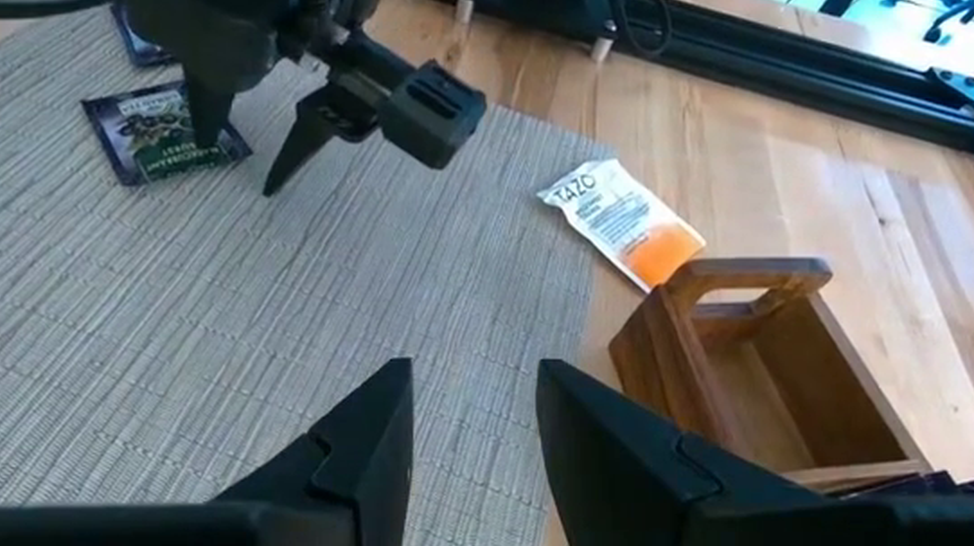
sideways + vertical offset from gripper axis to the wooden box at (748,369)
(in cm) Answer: Right by 14 centimeters, down by 8 centimeters.
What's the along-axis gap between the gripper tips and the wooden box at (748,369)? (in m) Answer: Approximately 0.15 meters.
